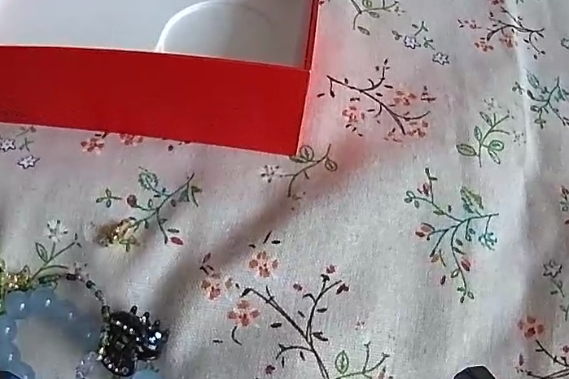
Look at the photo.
the dark beaded charm near column 130, row 343, width
Measure in centimetres. Leave out the unit.
2.4

Report the depth value at the dark beaded charm near column 130, row 343. Measure in centimetres. Leave out the unit.
18.1

